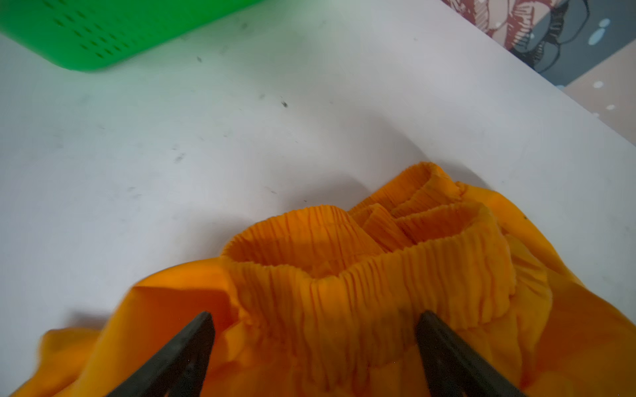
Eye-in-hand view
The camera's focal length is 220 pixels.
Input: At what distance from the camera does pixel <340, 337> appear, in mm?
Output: 89
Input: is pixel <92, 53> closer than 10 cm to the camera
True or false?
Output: False
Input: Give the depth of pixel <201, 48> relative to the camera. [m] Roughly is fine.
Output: 0.23
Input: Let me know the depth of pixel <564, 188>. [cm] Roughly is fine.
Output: 26
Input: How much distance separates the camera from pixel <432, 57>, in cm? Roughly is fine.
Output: 28
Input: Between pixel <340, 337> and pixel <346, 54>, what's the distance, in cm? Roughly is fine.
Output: 26
